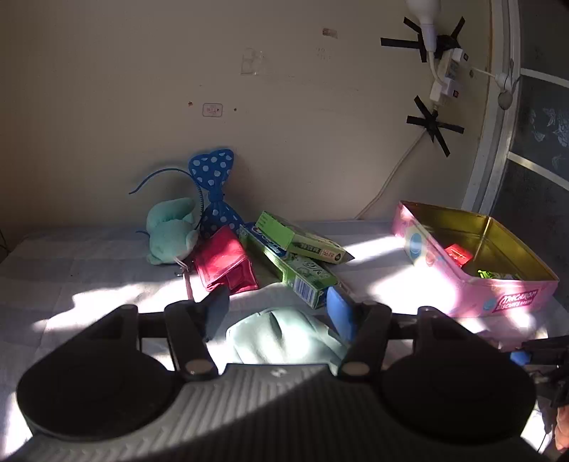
distance from the spot at pixel (x=95, y=214) to the bed located at (x=89, y=284) in centimeters? Just the number.

19.2

Any idea how far the spot at pixel (x=243, y=283) is from the spot at pixel (x=485, y=138) in centimeters? Just the number.

79.8

Camera distance of the bed located at (x=89, y=284) in centimeters? Just the number.

29.8

In this image, is the spot at pixel (x=211, y=143) over 70 centimeters away from the camera? (Y/N)

N.

What's the camera depth reading for the spot at pixel (x=332, y=252) in centimeters? Just the number.

39.9

How far does the spot at pixel (x=211, y=143) sit from the spot at pixel (x=346, y=283) in centimeters? Just the number.

32.3

depth from camera for the spot at pixel (x=346, y=283)
Use centimeters. Just the number.

37.3

distance from the spot at pixel (x=253, y=84) to the spot at pixel (x=332, y=252) in centimeters? Just the number.

31.3

